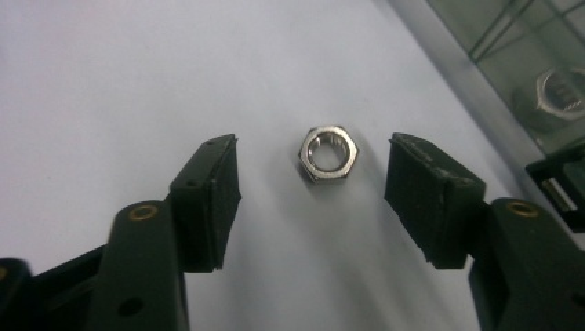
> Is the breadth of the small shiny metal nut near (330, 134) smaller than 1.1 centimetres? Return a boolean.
False
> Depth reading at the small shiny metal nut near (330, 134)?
11.7 centimetres.
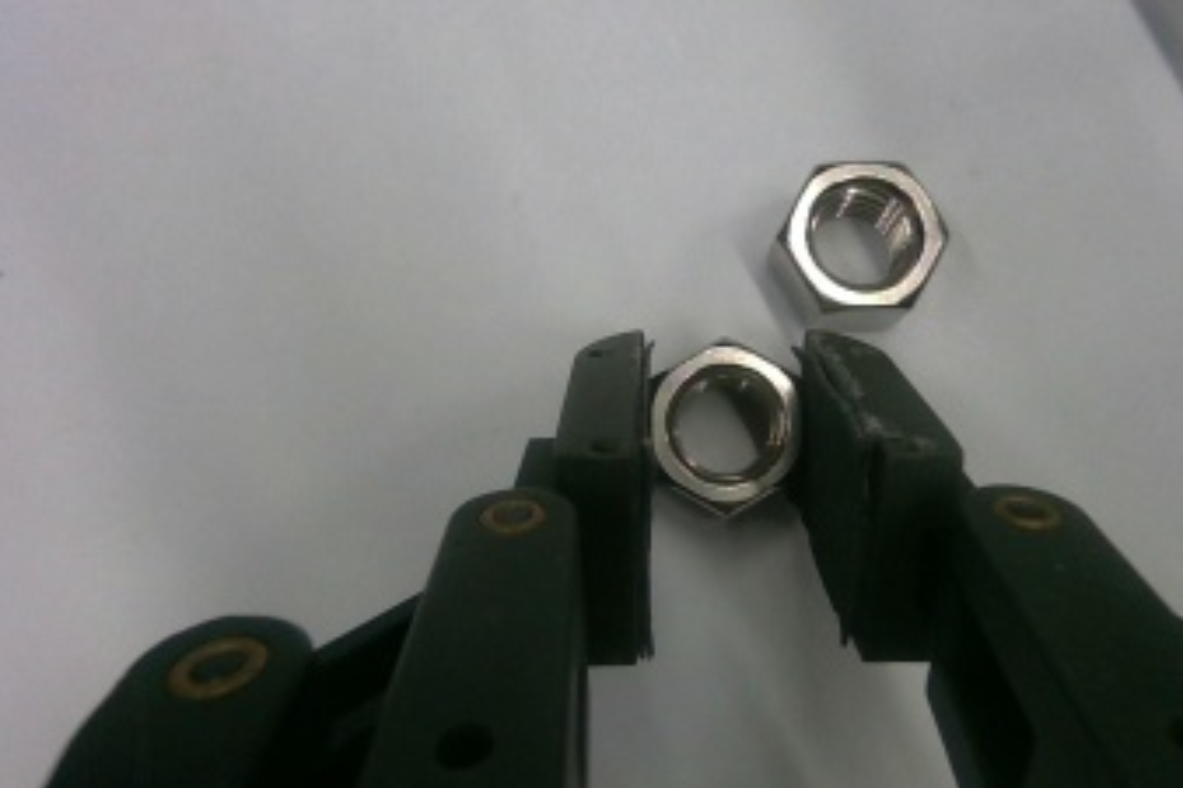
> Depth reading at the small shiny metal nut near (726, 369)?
9.3 centimetres.
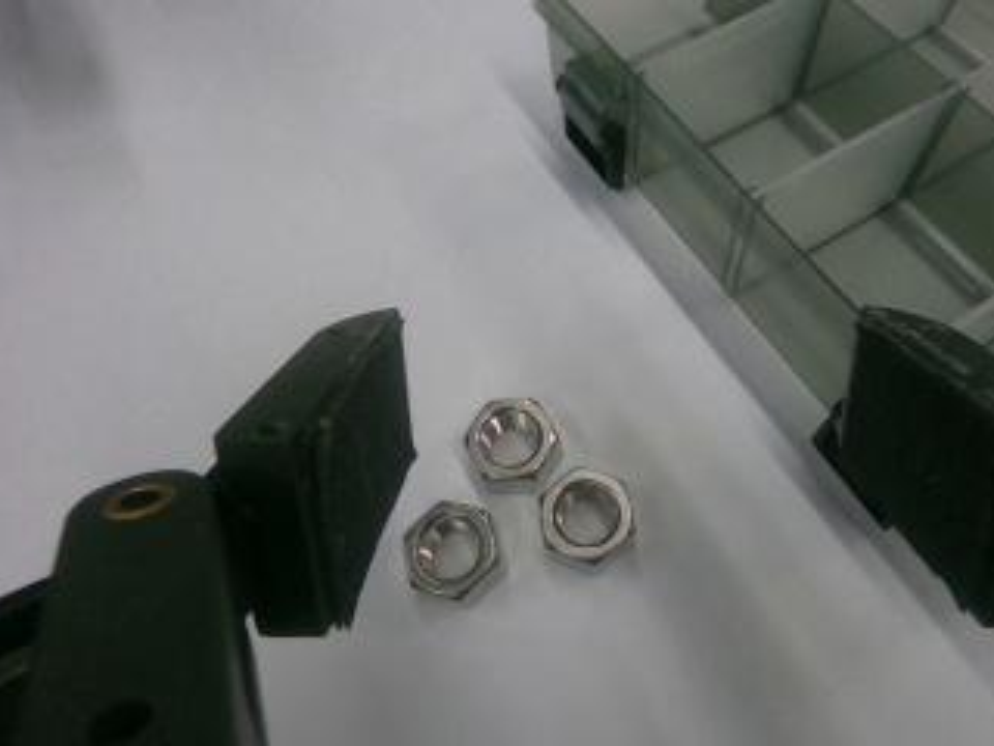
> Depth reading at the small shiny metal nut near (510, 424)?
17.2 centimetres.
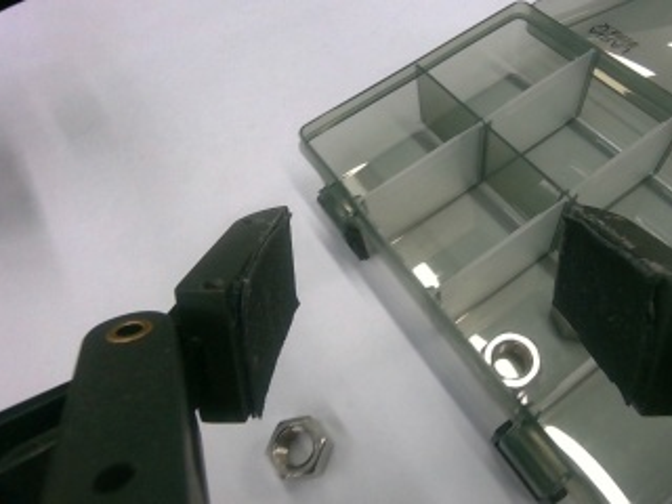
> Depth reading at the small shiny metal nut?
17.7 centimetres.
